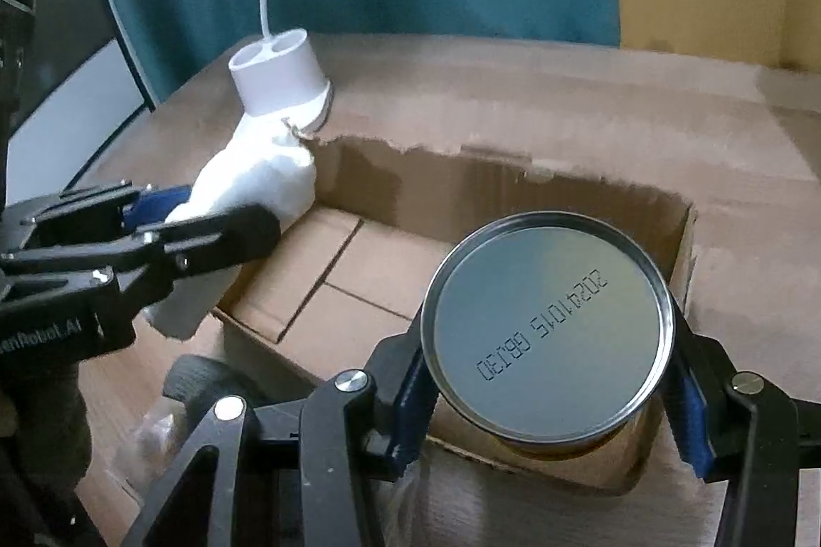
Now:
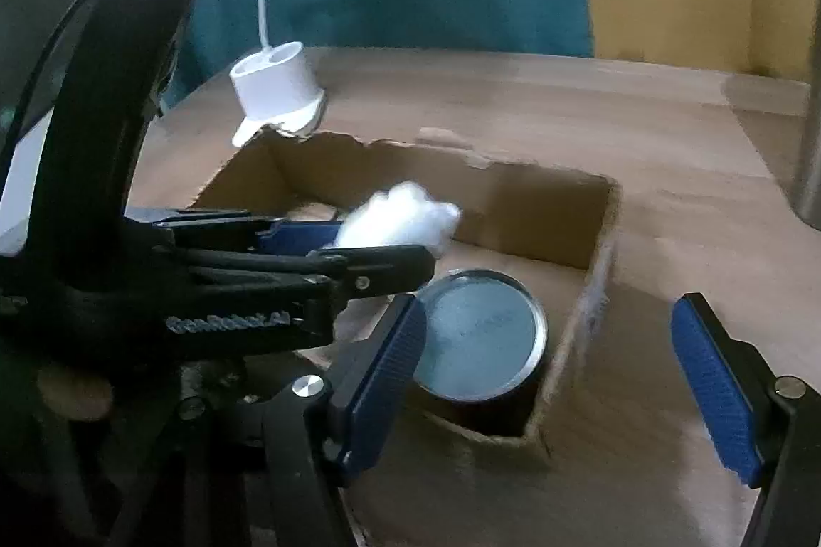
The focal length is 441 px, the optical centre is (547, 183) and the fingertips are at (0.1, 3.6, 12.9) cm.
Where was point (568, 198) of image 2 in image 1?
[640, 215]
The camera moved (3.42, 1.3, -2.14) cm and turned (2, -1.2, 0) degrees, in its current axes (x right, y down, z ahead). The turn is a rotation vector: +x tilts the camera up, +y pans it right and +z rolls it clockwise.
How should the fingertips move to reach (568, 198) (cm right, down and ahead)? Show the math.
Same point in image 1: (640, 215)
Lens distortion: small
Without the rotation = (640, 215) rotated by (-2, 1.2, 0) degrees = (650, 231)
Disparity in x = 650 − 568 = 82 px
Pixels from centre = 650 − 547 = 103 px
Depth = (focal length × move right − pixels from centre × move ahead) / disparity = (441 × 3.42 − 103 × (-2.14)) / 82 = (1508.22 − (-220.42)) / 82 = 1728.64 / 82 = 21.1 cm
Right of the camera = (x − centre x) × depth / focal length = (568 − 547) × 21.1 / 441 = 1.0 cm
Down from the camera = (y − centre y) × depth / focal length = (198 − 183) × 21.1 / 441 = 0.7 cm
From the fingertips = (right, down, depth) − fingertips = (1.0, 0.7, 21.1) − (0.1, 3.6, 12.9) = (0.9, -2.9, 8.2) cm
Between the fingers? no
